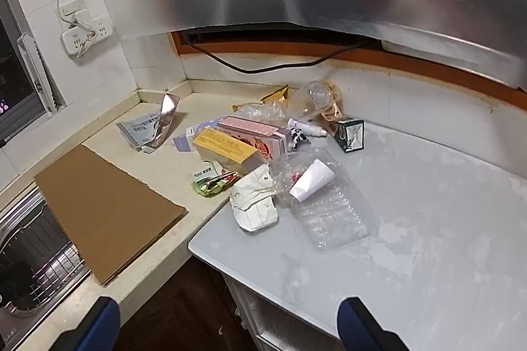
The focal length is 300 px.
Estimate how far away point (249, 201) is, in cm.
37.2
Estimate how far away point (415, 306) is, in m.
0.258
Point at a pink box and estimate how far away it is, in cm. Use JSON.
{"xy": [257, 136], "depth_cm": 44.6}
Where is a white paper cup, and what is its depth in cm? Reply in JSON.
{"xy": [309, 183], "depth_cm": 36.4}
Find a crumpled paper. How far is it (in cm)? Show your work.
Location: (252, 203)
Endpoints: (231, 205), (273, 195)
Span in pixels = sqrt((273 - 231)^2 + (205 - 195)^2) = 43 px
Physical span ≈ 5.5 cm
Distance = focal length * physical span / span in pixels = 300 * 5.5 / 43 = 38.4 cm
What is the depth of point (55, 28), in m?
0.555
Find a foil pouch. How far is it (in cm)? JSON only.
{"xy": [154, 124], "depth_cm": 64.8}
